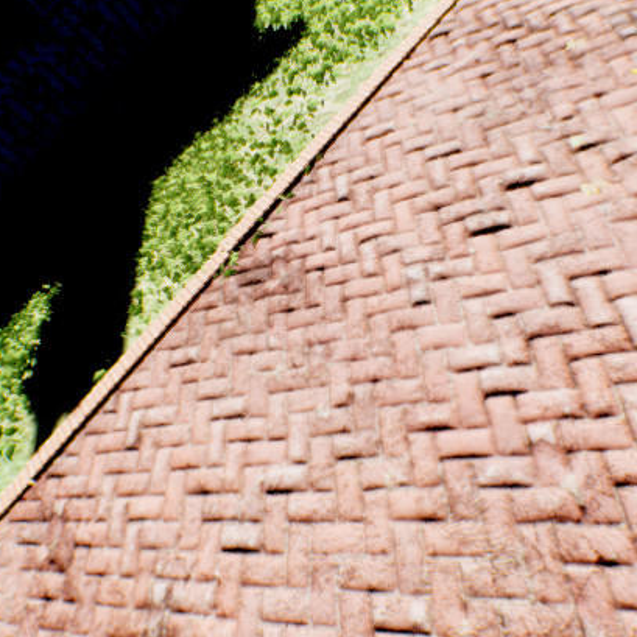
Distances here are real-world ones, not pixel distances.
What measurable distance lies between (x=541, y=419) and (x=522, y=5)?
3.83m

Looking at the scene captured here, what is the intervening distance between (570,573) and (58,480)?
3.82m

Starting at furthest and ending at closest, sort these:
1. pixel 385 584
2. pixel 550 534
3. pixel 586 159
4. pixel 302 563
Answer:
1. pixel 586 159
2. pixel 302 563
3. pixel 385 584
4. pixel 550 534

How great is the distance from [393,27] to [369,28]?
270 mm

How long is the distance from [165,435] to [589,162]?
3.68 metres

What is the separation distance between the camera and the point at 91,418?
14.6 ft

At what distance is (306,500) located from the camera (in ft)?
10.6

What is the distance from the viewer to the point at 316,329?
376cm

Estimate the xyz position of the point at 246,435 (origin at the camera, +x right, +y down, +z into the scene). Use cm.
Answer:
(-50, 80, 364)

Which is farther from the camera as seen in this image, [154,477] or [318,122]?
[318,122]

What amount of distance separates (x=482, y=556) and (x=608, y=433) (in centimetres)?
89

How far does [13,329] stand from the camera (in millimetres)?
5572

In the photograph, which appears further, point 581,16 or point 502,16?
point 502,16

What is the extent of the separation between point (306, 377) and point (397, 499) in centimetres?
104

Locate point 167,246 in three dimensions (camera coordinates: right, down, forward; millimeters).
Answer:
(-1522, -745, 4989)

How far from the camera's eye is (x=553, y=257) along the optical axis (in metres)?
3.12

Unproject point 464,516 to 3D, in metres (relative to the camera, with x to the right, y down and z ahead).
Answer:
(0.77, 1.02, 2.76)

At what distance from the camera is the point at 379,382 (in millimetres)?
3327

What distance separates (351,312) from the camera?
3678 mm

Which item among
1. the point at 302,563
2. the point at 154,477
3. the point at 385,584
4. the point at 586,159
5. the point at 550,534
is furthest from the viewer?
the point at 154,477

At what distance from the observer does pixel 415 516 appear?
2876 mm

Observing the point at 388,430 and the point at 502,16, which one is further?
the point at 502,16

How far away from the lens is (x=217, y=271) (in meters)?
4.52
